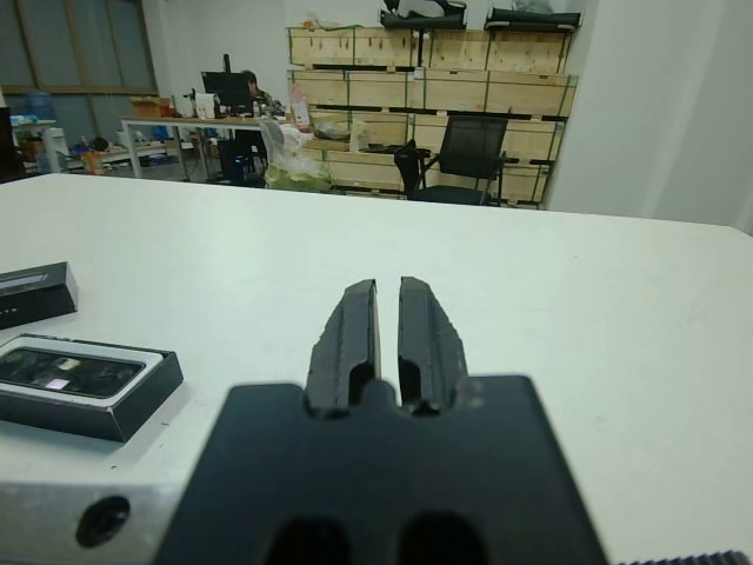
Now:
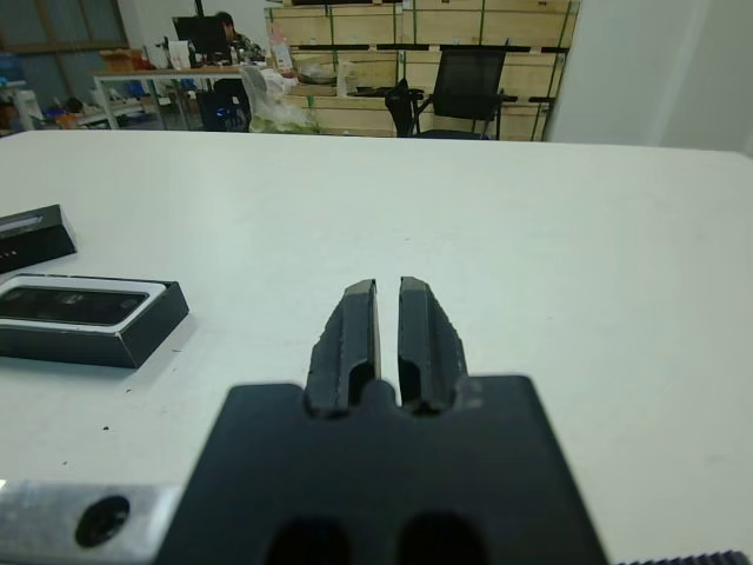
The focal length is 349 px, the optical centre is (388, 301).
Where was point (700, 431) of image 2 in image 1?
[691, 542]
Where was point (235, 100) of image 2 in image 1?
[254, 149]
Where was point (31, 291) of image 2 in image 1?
[32, 353]
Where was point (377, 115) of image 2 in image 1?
[386, 170]
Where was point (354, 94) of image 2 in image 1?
[366, 150]
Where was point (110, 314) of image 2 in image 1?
[104, 385]
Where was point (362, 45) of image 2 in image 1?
[376, 107]
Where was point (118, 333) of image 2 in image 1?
[110, 408]
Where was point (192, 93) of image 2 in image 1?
[214, 140]
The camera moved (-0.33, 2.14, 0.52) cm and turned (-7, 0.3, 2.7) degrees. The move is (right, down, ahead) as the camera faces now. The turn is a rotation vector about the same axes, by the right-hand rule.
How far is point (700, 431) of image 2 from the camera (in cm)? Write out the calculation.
Same point in image 1: (691, 542)
Lens distortion: too large to triangulate
Depth ≈ 14.9 cm
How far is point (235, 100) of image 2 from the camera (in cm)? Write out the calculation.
Same point in image 1: (254, 149)
Lens distortion: small
Without the rotation = (254, 149) rotated by (7, -0.3, -2.7) degrees = (235, 102)
Parallax in y = 102 - 100 = 2 px, too small to triangulate
Depth ≈ 350.2 cm
